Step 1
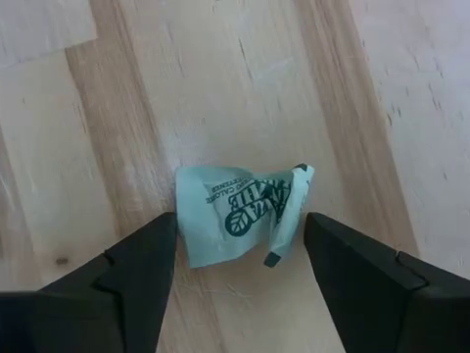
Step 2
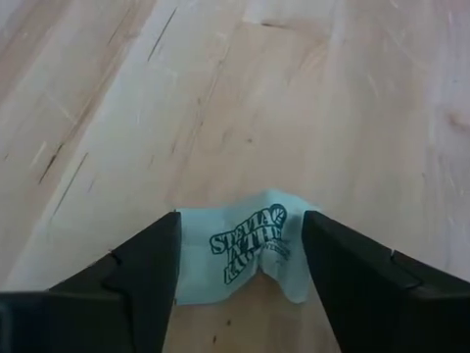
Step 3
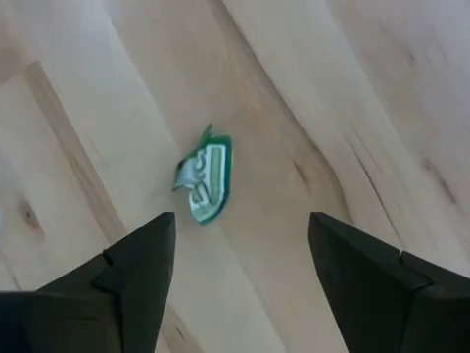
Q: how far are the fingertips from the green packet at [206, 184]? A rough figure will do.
approximately 0.04 m
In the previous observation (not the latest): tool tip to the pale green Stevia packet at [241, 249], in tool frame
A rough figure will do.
left by 0.00 m, down by 0.00 m and back by 0.01 m
